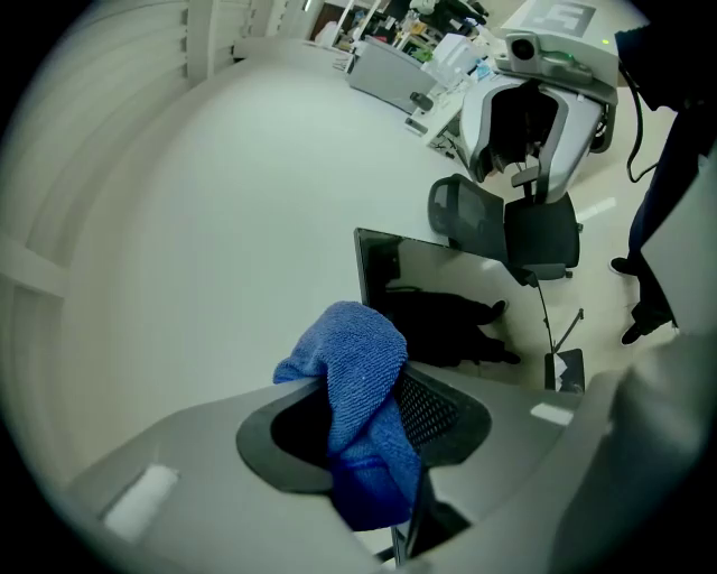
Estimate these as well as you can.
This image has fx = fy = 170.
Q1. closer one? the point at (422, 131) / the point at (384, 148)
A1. The point at (384, 148).

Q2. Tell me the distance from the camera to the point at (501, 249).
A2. ~82.8cm.

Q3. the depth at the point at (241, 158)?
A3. ~52.6cm.

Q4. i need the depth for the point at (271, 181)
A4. ~56.5cm.

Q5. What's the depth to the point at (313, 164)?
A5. ~66.2cm.

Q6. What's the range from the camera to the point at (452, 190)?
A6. ~74.2cm.

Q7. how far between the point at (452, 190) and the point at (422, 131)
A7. ~96.3cm.

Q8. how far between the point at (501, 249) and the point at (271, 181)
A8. ~124.1cm.

